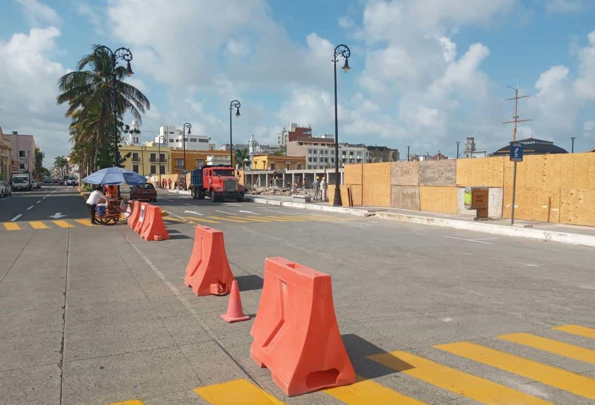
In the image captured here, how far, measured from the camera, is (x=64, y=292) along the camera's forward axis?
24.7ft

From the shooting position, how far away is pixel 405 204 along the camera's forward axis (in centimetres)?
2534

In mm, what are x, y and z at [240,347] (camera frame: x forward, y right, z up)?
(5059, -617, -1561)

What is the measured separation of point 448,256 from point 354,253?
88.7 inches

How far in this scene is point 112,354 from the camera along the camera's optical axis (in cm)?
487

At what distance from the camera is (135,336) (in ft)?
17.8

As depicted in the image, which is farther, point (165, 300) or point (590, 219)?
point (590, 219)

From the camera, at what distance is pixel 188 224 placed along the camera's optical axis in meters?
18.6

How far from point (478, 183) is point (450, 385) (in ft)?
59.9

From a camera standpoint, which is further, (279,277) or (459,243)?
(459,243)

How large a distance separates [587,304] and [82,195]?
4301 cm

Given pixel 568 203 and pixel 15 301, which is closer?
pixel 15 301

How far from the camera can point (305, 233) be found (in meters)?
15.6

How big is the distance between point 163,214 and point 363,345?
1766cm

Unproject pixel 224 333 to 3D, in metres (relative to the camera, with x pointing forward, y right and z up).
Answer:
(5.51, -0.86, -1.53)

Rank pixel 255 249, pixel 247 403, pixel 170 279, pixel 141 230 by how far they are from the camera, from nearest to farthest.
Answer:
1. pixel 247 403
2. pixel 170 279
3. pixel 255 249
4. pixel 141 230

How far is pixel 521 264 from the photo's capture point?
10.2 meters

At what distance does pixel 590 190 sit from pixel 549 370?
46.2 ft

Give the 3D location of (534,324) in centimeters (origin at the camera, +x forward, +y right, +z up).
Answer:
(598, 303, -156)

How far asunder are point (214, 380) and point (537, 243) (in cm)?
1222

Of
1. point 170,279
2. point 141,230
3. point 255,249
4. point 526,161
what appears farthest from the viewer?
point 526,161

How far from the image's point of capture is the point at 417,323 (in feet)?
19.6

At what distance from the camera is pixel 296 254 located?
11.2 m
